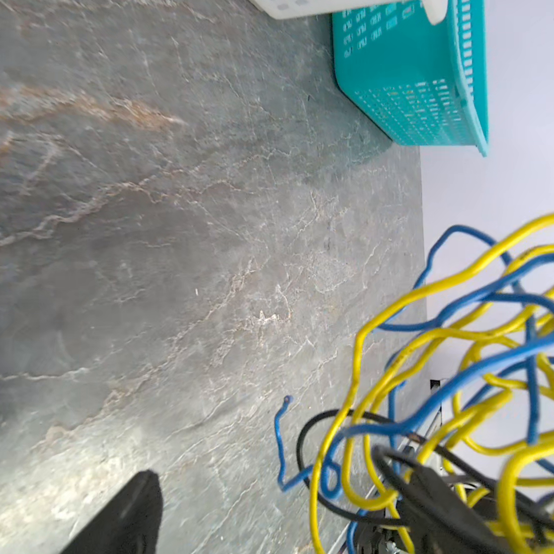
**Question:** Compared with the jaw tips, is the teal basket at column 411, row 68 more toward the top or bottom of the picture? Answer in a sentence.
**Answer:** The teal basket at column 411, row 68 is nearer the top of the picture than the jaw tips.

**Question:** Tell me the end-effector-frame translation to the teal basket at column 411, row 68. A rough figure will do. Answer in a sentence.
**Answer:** In the end effector's own frame, reaching the teal basket at column 411, row 68 takes a move of 0.11 metres to the right, 0.12 metres up and 0.25 metres forward.

